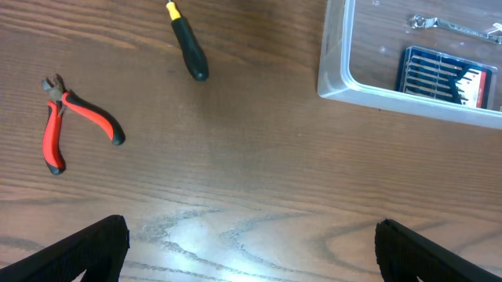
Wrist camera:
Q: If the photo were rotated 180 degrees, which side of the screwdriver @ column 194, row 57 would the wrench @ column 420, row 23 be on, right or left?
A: left
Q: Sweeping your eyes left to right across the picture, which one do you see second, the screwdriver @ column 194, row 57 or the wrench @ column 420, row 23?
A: the wrench
